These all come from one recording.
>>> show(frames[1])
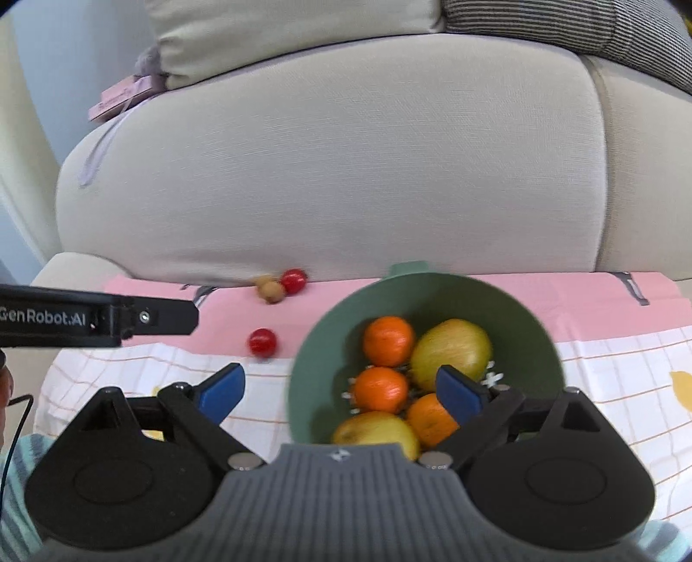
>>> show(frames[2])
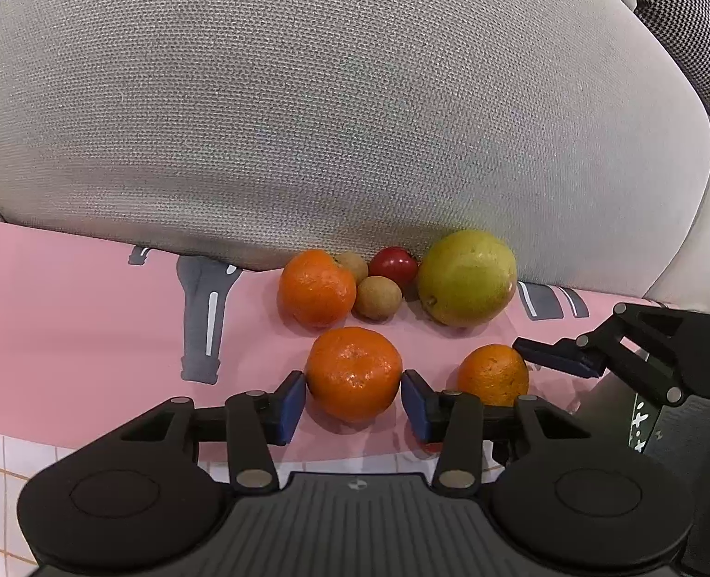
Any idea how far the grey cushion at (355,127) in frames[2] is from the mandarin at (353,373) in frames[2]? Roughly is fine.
approx 5 inches
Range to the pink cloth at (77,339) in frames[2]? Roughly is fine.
I'd say 5 inches.
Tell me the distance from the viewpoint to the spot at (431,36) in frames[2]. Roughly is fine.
That's 6 inches.
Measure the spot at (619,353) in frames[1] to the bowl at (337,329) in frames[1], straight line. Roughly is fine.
Close to 12 inches.
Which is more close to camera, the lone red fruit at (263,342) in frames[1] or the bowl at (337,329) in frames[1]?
It's the bowl.
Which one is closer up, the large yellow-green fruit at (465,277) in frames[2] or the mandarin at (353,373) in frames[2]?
The mandarin, it seems.
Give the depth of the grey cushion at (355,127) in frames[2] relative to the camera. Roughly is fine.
I'd say 7 inches.
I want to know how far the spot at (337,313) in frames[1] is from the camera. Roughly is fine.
About 10 inches.
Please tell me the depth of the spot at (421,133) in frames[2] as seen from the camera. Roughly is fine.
Approximately 7 inches.
